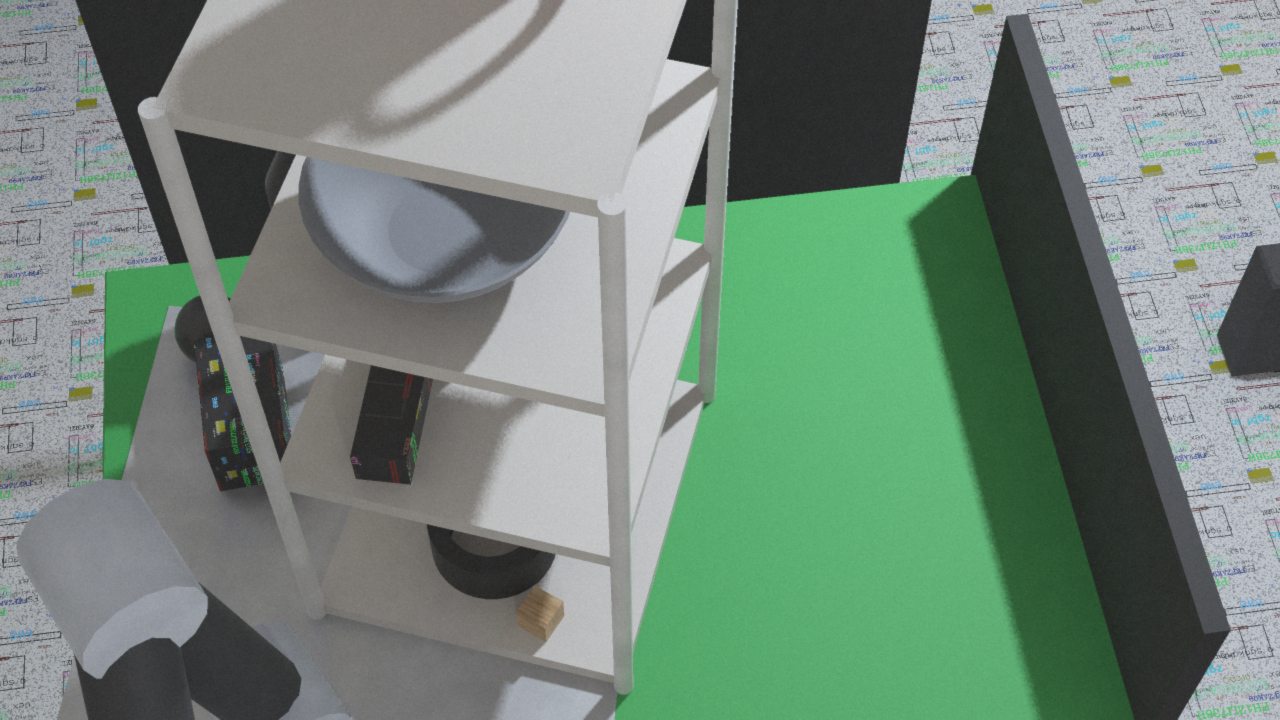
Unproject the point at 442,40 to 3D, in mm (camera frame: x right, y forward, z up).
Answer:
(-115, 1133, 185)

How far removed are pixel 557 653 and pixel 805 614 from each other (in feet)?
0.703

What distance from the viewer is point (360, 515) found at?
1.692 meters

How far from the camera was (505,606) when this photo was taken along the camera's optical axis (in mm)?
1645

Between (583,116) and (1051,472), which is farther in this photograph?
(1051,472)

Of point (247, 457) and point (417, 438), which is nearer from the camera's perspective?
point (417, 438)

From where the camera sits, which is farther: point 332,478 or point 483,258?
point 332,478

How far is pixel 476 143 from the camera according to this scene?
3.582 ft

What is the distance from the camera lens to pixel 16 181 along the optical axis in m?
2.934

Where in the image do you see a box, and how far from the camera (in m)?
[225, 415], 1.682 m

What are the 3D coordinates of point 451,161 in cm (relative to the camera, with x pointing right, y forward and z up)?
(-10.5, 108.5, 11.0)

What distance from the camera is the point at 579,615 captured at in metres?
1.640

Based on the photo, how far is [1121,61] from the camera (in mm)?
3056

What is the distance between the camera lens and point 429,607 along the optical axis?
1.645 metres

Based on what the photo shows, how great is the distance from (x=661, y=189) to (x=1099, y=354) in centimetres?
44.7

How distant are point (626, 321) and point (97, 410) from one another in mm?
1729

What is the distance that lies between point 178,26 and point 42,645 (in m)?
0.949

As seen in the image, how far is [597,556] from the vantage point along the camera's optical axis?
1.435 m
